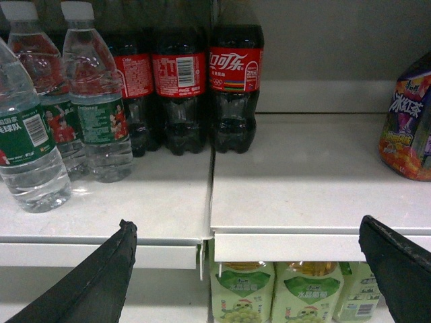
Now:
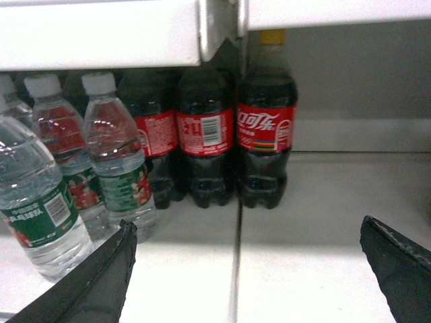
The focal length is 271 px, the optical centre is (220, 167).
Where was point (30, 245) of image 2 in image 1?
[7, 163]
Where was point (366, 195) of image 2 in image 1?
[324, 142]
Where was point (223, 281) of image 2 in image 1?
[199, 204]
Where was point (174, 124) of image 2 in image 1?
[150, 68]
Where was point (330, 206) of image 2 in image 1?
[294, 150]
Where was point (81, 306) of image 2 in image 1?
on the gripper
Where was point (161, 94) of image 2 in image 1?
[137, 36]
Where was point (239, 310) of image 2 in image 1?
[215, 220]
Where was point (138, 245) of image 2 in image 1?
[116, 183]
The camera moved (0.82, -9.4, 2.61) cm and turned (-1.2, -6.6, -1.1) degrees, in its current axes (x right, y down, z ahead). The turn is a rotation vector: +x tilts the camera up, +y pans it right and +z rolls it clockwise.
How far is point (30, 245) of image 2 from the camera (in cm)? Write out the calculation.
Same point in image 1: (7, 163)
Lens distortion: small
Corrected for the turn = (7, 163) rotated by (1.2, 6.6, 1.1) degrees = (54, 154)
Parallax in y = 154 - 245 = -91 px
Pixels from centre = 154 - 167 = -13 px
Depth = (focal length * move down - pixels from centre * move ahead) / parallax = (271 * (-9.4) - (-13) * 2.61) / (-91) = (-2547.4 - (-33.93)) / (-91) = -2513.47 / (-91) = 27.6 cm
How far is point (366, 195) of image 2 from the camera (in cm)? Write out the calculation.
Same point in image 1: (324, 142)
Lens distortion: small
Corrected for the turn = (324, 142) rotated by (1.2, 6.6, 1.1) degrees = (362, 137)
Parallax in y = 137 - 195 = -58 px
Pixels from centre = 137 - 167 = -30 px
Depth = (focal length * move down - pixels from centre * move ahead) / parallax = (271 * (-9.4) - (-30) * 2.61) / (-58) = (-2547.4 - (-78.3)) / (-58) = -2469.1 / (-58) = 42.6 cm
